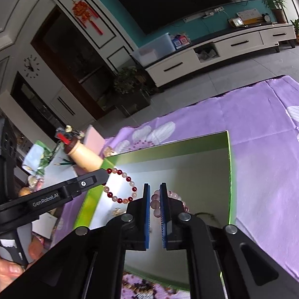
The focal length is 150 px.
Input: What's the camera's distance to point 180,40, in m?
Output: 1.342 meters, roughly.
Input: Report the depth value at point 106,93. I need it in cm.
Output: Roughly 321.8 centimeters.
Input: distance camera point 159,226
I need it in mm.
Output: 236 millimeters.
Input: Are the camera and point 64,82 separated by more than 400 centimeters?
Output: no
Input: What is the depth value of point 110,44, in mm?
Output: 1621 millimeters, roughly.
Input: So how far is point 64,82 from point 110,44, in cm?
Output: Estimated: 111.9 centimeters.
